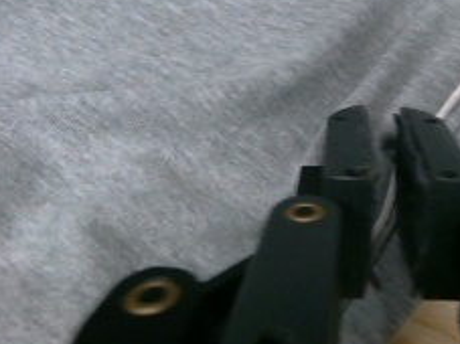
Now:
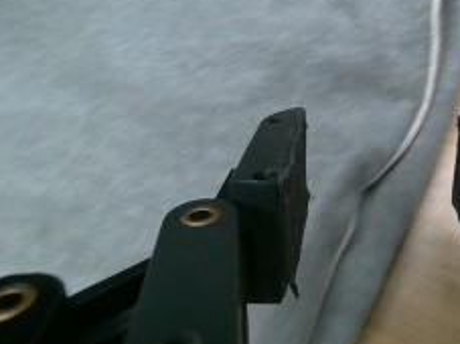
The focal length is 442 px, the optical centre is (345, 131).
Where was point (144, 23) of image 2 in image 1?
out of view
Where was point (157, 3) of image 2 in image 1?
out of view
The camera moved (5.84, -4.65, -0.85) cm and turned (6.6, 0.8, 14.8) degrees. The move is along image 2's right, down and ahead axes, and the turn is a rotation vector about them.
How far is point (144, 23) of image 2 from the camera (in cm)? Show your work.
Match in image 1: out of view, so can't triangulate
Depth by eye ≈ 19.4 cm
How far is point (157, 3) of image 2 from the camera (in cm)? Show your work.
Match in image 1: out of view, so can't triangulate
Depth by eye ≈ 20.0 cm
